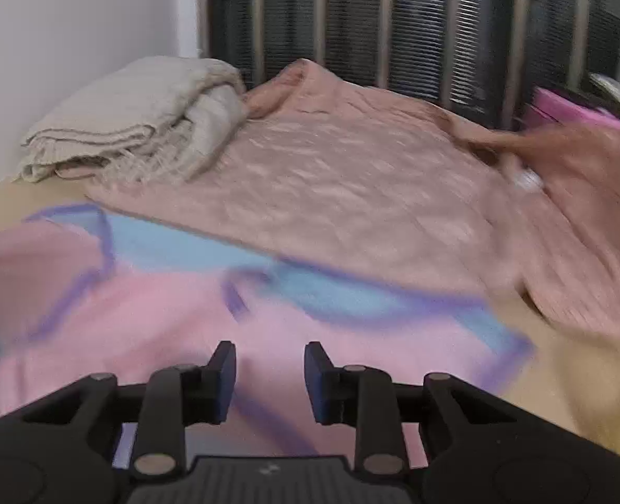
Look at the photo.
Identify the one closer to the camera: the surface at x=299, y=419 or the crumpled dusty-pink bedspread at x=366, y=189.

surface at x=299, y=419

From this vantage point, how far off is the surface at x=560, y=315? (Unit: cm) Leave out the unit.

26.4

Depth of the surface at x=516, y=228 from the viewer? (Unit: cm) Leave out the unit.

32.3

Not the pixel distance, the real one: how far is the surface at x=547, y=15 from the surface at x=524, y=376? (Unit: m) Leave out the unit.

0.717

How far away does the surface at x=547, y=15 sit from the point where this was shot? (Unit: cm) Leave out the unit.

55.3

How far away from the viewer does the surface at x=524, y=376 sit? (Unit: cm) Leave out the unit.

22.1

